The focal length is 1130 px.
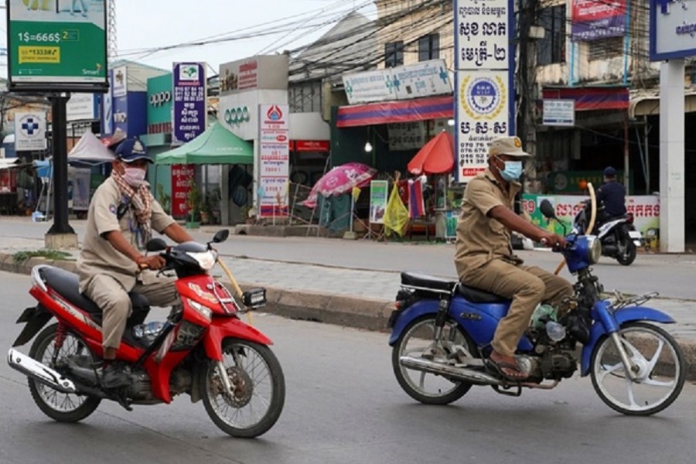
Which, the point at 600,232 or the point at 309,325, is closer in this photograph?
the point at 309,325

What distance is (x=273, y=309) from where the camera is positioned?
1320 centimetres

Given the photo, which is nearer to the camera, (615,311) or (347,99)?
(615,311)

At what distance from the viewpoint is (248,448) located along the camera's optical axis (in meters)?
6.28

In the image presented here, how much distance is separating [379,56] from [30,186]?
21764 millimetres

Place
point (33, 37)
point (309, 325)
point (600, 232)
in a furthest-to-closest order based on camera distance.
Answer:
point (33, 37)
point (600, 232)
point (309, 325)

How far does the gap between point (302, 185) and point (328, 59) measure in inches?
328

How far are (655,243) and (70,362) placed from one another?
17.9 metres

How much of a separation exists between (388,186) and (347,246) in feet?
8.93

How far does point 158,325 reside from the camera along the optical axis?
6645 mm

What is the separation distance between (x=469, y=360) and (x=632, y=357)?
1.04 meters

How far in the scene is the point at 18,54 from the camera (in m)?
22.1

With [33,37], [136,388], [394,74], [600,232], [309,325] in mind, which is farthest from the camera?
[394,74]

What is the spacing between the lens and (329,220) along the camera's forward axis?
30141 millimetres

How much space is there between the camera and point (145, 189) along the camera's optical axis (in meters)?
6.88

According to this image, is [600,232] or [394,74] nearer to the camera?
[600,232]

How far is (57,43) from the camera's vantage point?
22281 mm

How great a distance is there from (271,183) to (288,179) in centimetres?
145

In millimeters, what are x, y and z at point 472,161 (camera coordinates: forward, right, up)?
(24438, 2693, 1535)

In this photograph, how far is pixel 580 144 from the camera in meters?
28.9

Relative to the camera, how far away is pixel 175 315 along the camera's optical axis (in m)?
6.39

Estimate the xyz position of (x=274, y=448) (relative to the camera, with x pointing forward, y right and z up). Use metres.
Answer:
(6.30, -0.41, -1.21)

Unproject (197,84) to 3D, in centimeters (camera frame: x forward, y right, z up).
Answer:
(3906, -522, 511)
